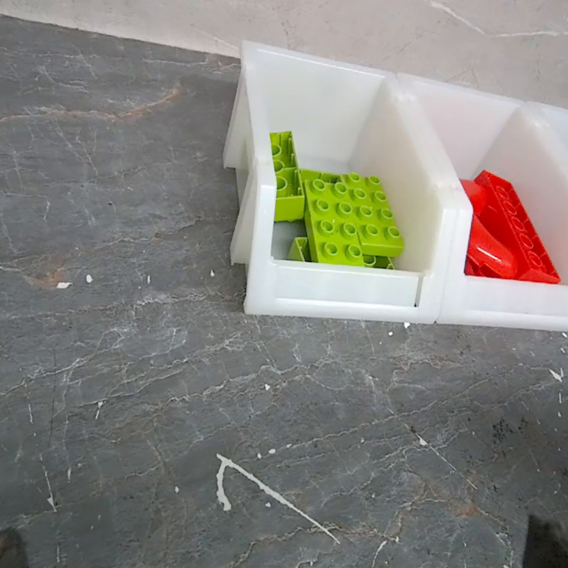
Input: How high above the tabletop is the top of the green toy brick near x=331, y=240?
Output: 4.3 cm
